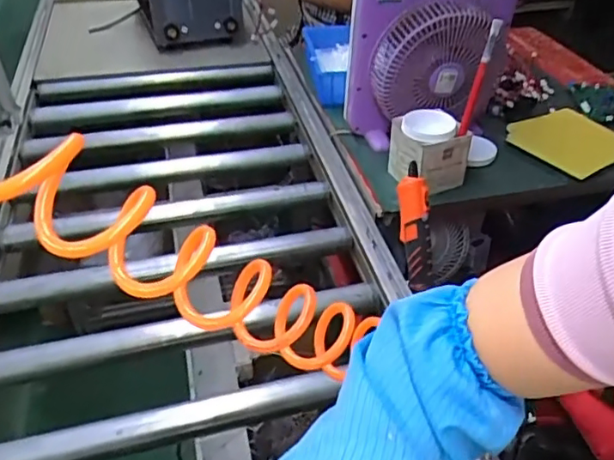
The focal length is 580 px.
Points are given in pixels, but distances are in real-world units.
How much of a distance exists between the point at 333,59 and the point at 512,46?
574 mm

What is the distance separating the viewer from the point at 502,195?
3.477ft

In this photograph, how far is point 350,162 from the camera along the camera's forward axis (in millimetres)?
1132

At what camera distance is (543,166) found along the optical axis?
1127 mm

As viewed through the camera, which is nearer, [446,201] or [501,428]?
[501,428]

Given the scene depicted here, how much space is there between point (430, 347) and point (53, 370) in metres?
0.674

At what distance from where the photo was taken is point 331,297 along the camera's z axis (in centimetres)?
93.0

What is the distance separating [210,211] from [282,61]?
20.11 inches

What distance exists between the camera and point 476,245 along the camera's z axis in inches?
55.62

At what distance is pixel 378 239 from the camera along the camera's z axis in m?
0.973

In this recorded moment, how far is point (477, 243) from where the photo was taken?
141.3 centimetres

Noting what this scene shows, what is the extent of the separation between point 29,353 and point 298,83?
0.818 metres

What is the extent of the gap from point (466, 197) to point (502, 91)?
0.391 meters

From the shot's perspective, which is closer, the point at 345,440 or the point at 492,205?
the point at 345,440

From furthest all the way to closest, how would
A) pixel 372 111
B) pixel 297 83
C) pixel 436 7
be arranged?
pixel 297 83 > pixel 372 111 > pixel 436 7

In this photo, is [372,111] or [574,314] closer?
[574,314]

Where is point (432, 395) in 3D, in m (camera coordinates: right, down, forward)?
(0.070, 0.092, 0.320)

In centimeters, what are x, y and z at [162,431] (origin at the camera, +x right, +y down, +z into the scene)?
(-18.1, 25.4, 74.5)

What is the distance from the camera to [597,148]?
118.0 centimetres

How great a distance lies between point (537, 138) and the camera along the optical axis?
1.203 metres

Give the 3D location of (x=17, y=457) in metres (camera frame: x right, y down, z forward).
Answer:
(-0.340, 0.269, 0.708)

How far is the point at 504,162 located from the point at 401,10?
14.11 inches

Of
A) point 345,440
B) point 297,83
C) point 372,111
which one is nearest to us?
point 345,440
